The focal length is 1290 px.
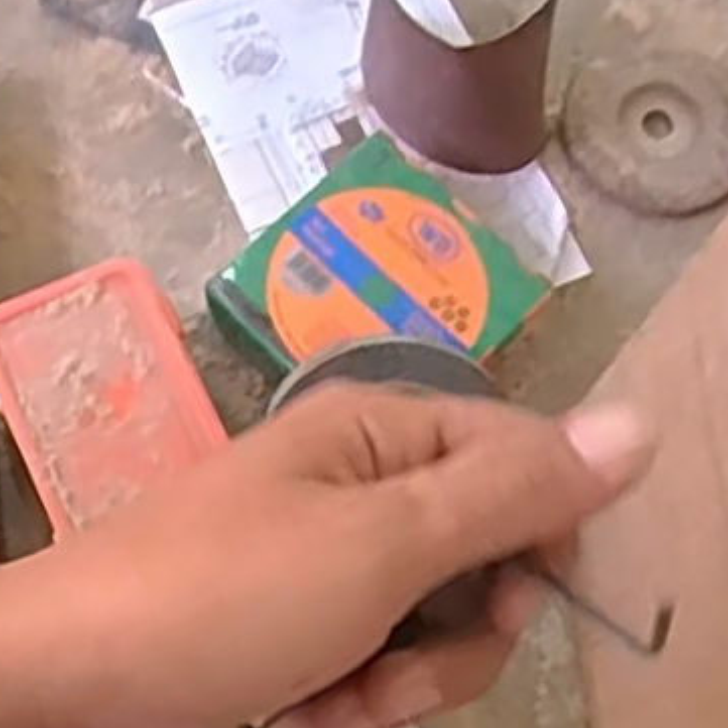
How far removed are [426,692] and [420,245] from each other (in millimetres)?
350

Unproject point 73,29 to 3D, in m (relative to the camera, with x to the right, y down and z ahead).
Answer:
(-0.149, -0.171, 0.670)

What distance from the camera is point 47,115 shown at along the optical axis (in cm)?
65.2

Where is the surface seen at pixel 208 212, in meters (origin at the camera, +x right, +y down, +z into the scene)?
(-0.076, -0.074, 0.636)

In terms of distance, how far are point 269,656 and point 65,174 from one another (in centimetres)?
46.2

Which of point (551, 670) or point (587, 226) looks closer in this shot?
point (551, 670)

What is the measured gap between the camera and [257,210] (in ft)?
2.088

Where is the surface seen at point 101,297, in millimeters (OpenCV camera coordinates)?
(-112, -28, 547)

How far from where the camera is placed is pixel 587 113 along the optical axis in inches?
26.29

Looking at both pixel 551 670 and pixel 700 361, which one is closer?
pixel 700 361

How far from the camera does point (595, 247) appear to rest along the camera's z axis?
653 mm

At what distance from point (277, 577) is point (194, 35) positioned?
19.44 inches

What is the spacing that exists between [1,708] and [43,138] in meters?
0.465

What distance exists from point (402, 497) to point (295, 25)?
47.5 centimetres

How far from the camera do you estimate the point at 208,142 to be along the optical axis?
0.646m

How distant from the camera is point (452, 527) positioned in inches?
9.05

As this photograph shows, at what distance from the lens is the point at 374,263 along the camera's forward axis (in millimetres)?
580

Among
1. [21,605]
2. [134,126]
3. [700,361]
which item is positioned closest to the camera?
[21,605]

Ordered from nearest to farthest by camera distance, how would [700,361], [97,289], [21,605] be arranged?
[21,605] < [700,361] < [97,289]

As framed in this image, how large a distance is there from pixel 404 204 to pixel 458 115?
5.4 cm

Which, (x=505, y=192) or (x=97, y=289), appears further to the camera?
(x=505, y=192)

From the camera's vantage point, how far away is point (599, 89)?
67.1 centimetres

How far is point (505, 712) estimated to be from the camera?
0.572m
